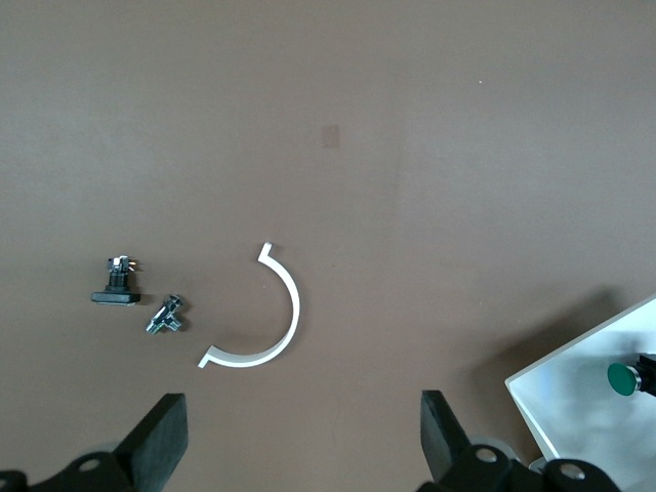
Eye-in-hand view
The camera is 54.9 centimeters above the tabletop.
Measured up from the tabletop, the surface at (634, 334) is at 7.6 centimeters.
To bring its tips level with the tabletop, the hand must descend 39.3 centimeters.
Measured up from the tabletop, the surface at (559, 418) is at 6.1 centimeters.
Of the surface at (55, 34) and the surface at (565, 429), the surface at (55, 34) is lower.
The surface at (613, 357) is 6.9 centimeters above the tabletop.
